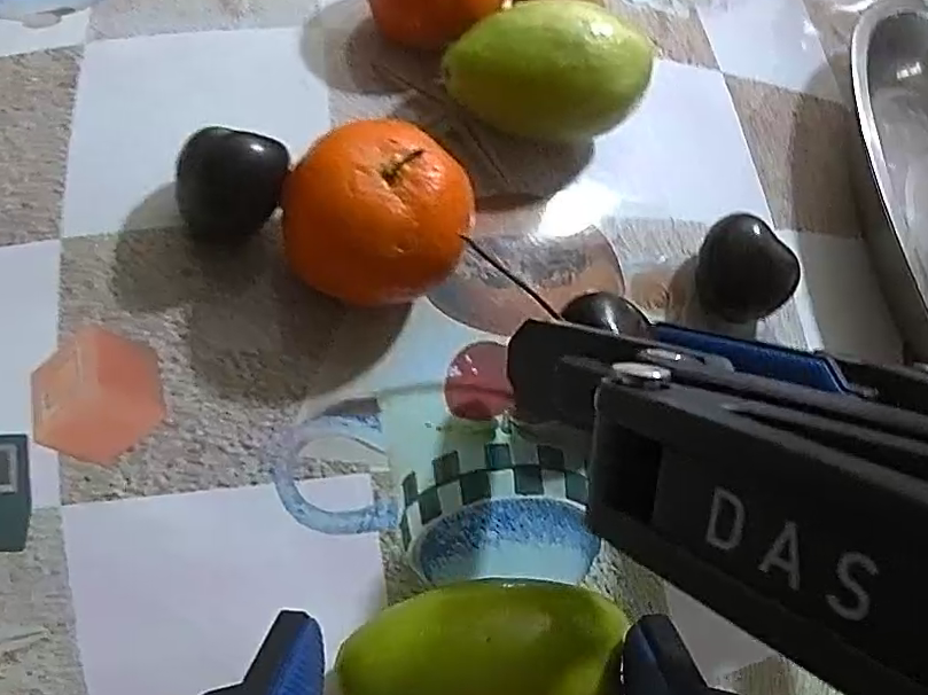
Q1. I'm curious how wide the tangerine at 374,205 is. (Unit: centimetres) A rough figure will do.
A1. For the tangerine at 374,205, the width is 4cm.

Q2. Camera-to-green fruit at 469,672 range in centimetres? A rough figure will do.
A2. The z-distance from the camera to the green fruit at 469,672 is 12cm.

